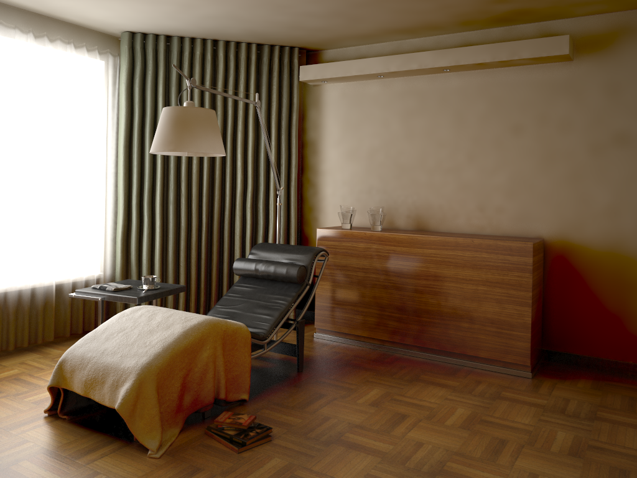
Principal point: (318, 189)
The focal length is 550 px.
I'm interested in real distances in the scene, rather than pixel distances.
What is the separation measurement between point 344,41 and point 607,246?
8.42 ft

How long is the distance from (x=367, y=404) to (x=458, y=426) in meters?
0.52

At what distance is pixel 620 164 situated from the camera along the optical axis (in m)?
3.74

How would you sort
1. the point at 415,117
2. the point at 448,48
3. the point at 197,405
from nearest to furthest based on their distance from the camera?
the point at 197,405 → the point at 448,48 → the point at 415,117

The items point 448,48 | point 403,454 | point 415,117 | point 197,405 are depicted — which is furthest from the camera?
point 415,117

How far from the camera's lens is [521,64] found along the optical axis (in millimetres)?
4034

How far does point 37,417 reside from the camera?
2.85 m

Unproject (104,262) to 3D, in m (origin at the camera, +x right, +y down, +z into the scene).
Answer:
(-1.75, 0.59, 4.49)

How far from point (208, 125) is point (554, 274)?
2643 mm

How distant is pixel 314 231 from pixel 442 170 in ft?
4.33

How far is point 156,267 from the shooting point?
15.0 feet

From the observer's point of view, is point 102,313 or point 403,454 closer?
point 403,454

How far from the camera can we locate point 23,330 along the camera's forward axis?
3.94 m

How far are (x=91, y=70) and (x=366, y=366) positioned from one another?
3.12 meters

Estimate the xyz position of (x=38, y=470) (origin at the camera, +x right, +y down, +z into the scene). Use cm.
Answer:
(-119, 119, 233)

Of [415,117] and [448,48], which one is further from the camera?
[415,117]

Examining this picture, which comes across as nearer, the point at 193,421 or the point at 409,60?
the point at 193,421

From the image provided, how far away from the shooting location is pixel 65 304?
13.8 ft

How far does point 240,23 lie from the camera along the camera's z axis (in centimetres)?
421

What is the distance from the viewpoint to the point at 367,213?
14.3ft

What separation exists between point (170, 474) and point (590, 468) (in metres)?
1.84

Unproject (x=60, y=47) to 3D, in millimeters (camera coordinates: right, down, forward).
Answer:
(-1949, -1070, 4144)

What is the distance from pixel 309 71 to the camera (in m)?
4.79
